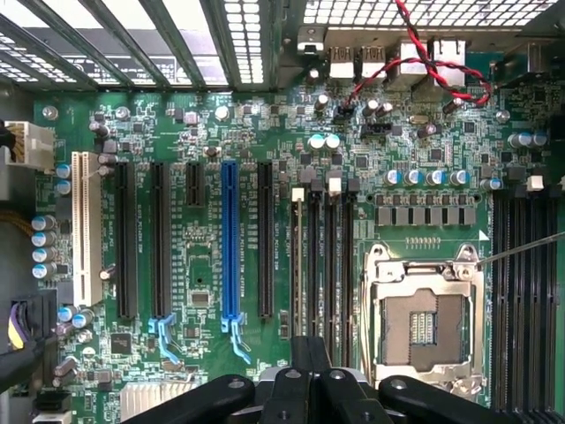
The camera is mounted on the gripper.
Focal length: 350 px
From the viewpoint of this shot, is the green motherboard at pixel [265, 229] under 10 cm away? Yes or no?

no

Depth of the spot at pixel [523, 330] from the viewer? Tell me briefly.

Around 21.3 cm.

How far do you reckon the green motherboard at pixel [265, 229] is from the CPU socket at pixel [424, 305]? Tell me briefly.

The distance is about 10.7 cm.

